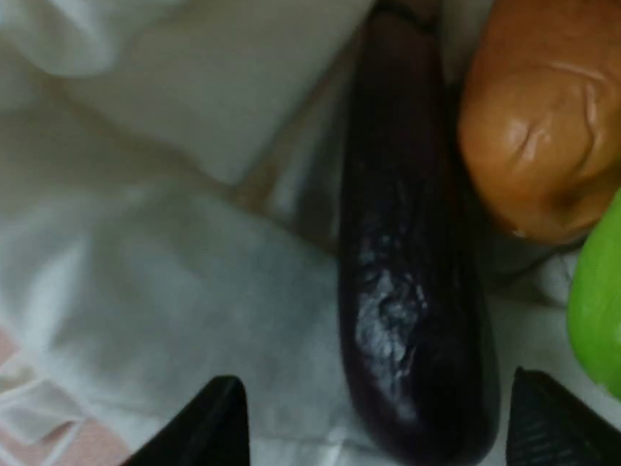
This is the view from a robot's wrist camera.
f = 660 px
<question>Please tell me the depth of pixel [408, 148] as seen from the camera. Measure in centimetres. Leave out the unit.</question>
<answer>16.9</answer>
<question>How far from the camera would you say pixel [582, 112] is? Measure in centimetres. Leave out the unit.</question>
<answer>16.2</answer>
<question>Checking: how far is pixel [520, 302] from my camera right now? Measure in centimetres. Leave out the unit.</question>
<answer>19.7</answer>
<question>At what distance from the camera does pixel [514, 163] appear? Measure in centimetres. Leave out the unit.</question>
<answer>17.2</answer>
